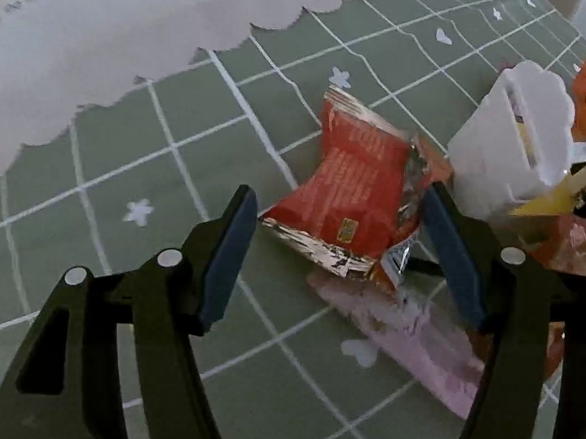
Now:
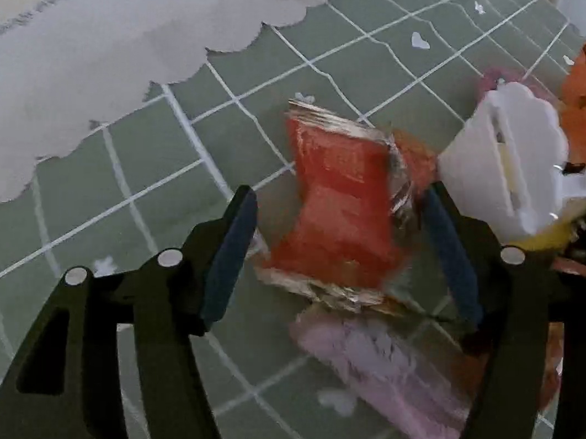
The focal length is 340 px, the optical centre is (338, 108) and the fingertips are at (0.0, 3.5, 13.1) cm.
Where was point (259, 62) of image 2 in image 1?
[298, 40]
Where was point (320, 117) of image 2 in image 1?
[351, 104]
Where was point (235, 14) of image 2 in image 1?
out of view
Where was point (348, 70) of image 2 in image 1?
[379, 54]
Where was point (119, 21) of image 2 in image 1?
out of view
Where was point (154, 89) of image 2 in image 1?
[200, 54]
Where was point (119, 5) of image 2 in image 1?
out of view
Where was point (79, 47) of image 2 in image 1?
[133, 8]
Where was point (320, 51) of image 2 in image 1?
[354, 36]
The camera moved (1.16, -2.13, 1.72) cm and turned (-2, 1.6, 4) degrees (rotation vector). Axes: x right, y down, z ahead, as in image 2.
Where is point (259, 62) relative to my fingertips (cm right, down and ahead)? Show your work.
In image 1: (298, 40)
Lens distortion: small
Without the rotation = (298, 40) rotated by (2, -1.6, -4) degrees = (283, 31)
Disparity in y = 31 − 62 = -31 px
Pixels from centre = 31 − 108 = -77 px
Depth = (focal length × move down − pixels from centre × move ahead) / disparity = (340 × (-2.13) − (-77) × 1.72) / (-31) = (-724.2 − (-132.44)) / (-31) = -591.76 / (-31) = 19.1 cm
Right of the camera = (x − centre x) × depth / focal length = (259 − 338) × 19.1 / 340 = -4.4 cm
Down from the camera = (y − centre y) × depth / focal length = (62 − 108) × 19.1 / 340 = -2.6 cm
Offset = (right, down, depth) − fingertips = (-4.4, -2.6, 19.1) − (0.0, 3.5, 13.1) = (-4.4, -6.1, 6.0) cm
Between the fingers? no
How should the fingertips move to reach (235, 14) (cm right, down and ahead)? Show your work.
In image 1: out of view, so can't triangulate
Depth ≈ 19.8 cm
Right of the camera ≈ -6.4 cm
Down from the camera ≈ -5.9 cm
Offset = (right, down, depth) − fingertips = (-6.4, -5.9, 19.8) − (0.0, 3.5, 13.1) = (-6.4, -9.4, 6.7) cm
Between the fingers? no
